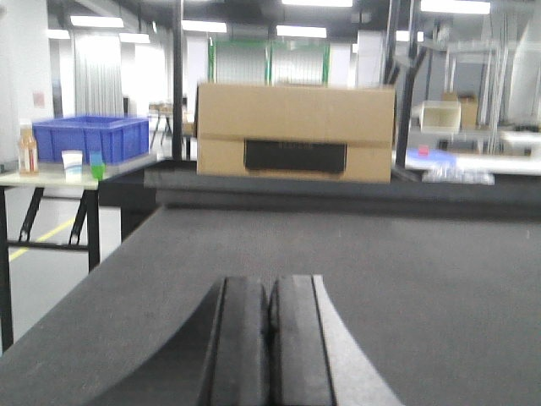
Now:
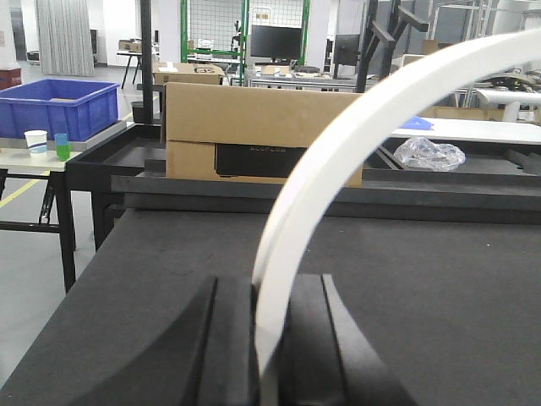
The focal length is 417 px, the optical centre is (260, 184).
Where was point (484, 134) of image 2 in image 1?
[512, 167]
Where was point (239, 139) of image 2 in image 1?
[267, 135]
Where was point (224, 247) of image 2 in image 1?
[254, 231]
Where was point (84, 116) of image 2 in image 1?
[118, 143]
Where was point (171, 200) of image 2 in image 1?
[200, 197]
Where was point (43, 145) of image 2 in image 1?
[78, 167]
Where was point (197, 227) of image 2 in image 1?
[226, 218]
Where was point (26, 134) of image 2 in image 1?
[63, 153]
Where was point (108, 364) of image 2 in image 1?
[141, 304]
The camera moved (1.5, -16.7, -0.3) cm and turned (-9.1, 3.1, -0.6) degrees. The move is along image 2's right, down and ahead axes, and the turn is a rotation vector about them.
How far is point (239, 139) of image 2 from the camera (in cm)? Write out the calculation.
In image 1: (267, 135)
Lens distortion: small
With the camera's turn undone = (267, 135) rotated by (9.1, -3.1, 0.6) degrees = (245, 66)
Shift in y = 66 - 139 = -73 px
Pixels from centre = 66 - 184 = -118 px
Depth = (focal length * move down - pixels from centre * move ahead) / shift = (417 * (-16.7) - (-118) * (-0.3)) / (-73) = (-6963.9 - 35.4) / (-73) = -6999.3 / (-73) = 95.9 cm
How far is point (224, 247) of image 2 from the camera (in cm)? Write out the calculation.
In image 1: (254, 231)
Lens distortion: small
With the camera's turn undone = (254, 231) rotated by (9.1, -3.1, 0.6) degrees = (231, 164)
Shift in y = 164 - 247 = -83 px
Pixels from centre = 164 - 184 = -20 px
Depth = (focal length * move down - pixels from centre * move ahead) / shift = (417 * (-16.7) - (-20) * (-0.3)) / (-83) = (-6963.9 - 6) / (-83) = -6969.9 / (-83) = 84.0 cm
